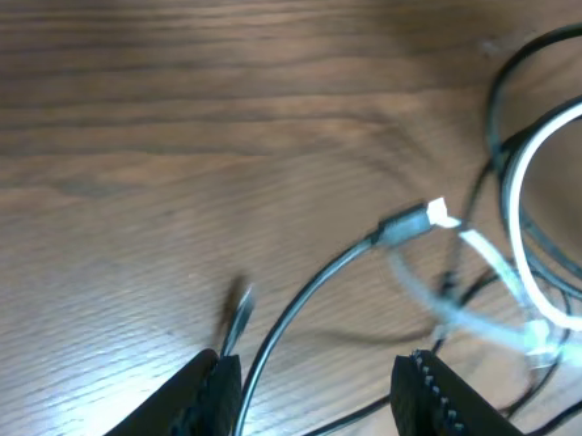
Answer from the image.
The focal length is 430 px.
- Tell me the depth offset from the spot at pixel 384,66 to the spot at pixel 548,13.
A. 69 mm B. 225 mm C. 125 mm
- A. 69 mm
